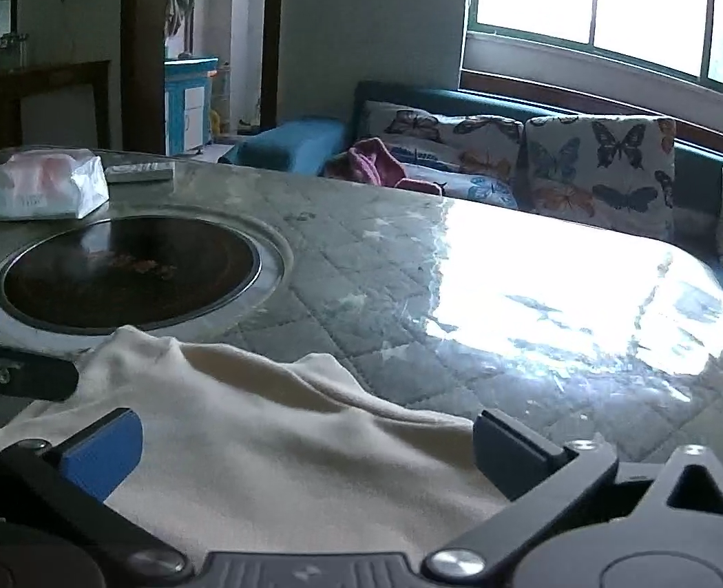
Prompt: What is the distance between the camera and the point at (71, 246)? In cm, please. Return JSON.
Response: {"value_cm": 42.9}

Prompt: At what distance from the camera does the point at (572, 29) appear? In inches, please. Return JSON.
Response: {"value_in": 87.9}

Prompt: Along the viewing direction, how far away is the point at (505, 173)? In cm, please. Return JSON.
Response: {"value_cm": 176.0}

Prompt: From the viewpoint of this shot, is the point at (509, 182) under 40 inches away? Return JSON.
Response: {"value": false}

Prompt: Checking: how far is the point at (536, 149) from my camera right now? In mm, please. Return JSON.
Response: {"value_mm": 1719}

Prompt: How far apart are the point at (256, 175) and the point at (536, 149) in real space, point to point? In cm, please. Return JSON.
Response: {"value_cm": 135.1}

